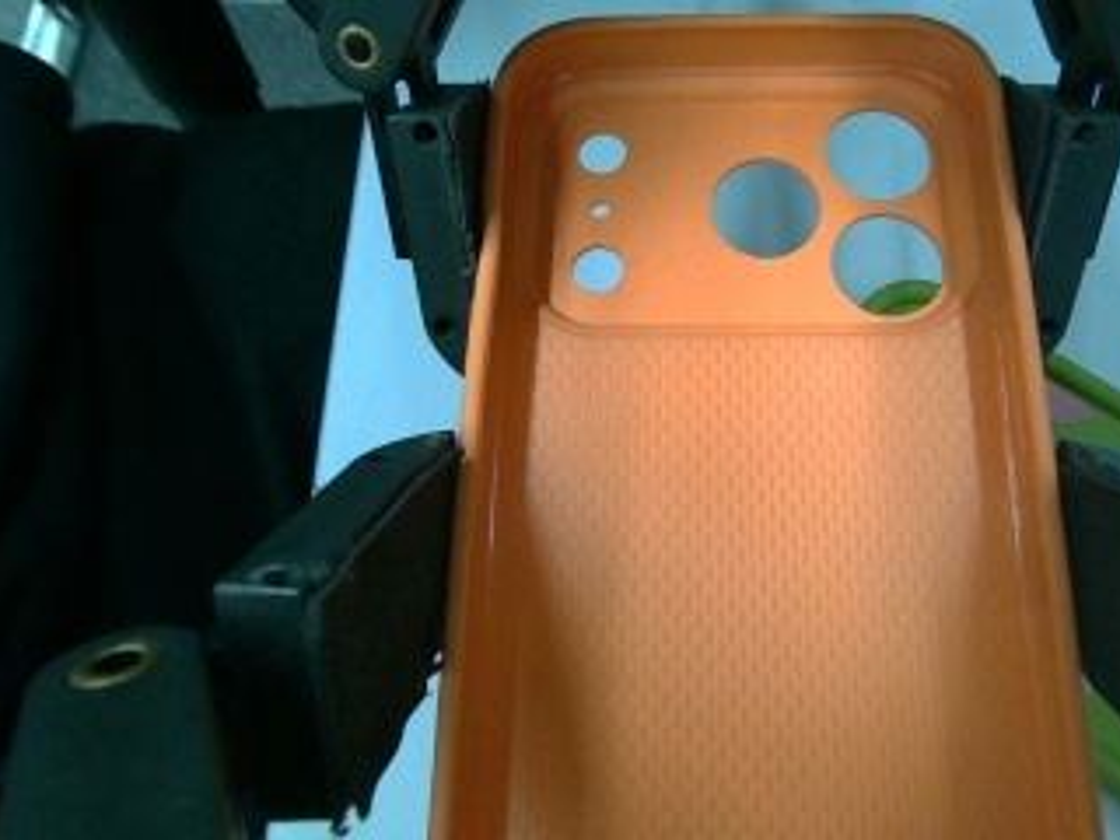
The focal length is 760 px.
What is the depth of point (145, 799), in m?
0.043
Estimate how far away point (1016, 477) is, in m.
0.087
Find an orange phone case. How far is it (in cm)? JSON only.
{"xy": [761, 656], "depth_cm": 8.5}
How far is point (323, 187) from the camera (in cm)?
29.6
